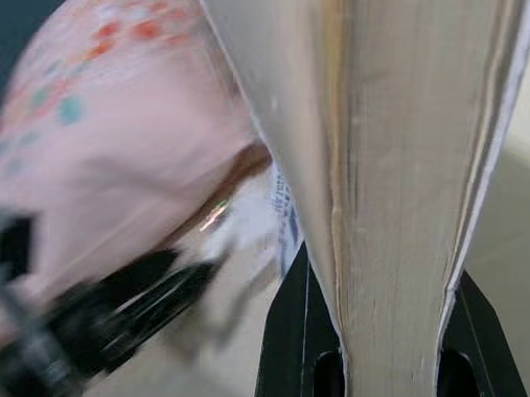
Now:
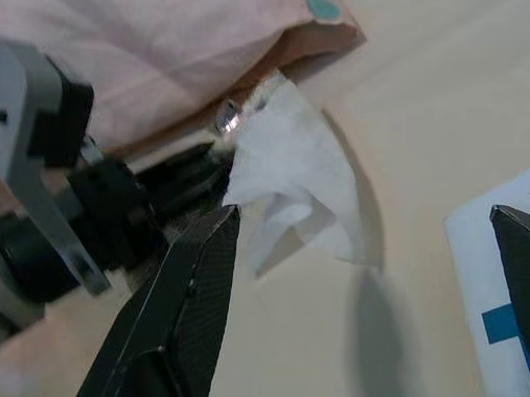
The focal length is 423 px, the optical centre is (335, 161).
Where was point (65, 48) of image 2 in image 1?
[94, 196]
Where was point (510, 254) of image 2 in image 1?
on the gripper
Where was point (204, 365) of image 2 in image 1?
on the gripper
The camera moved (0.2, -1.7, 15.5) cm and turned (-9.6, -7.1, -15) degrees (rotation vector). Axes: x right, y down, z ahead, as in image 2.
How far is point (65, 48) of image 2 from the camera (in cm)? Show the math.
In image 1: (94, 196)
Lens distortion: small
Corrected for the turn = (94, 196) rotated by (9.6, 7.1, 15) degrees = (165, 72)
Disparity in x = 165 - 65 = 100 px
Pixels from centre = 165 - 335 = -170 px
Depth = (focal length * move right - pixels from centre * move ahead) / disparity = (423 * 0.2 - (-170) * 15.5) / 100 = (84.6 - (-2635)) / 100 = 2719.6 / 100 = 27.2 cm
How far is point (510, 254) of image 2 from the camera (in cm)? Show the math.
In image 1: it moves with the camera, so can't triangulate
Estimated depth ~ 10.0 cm
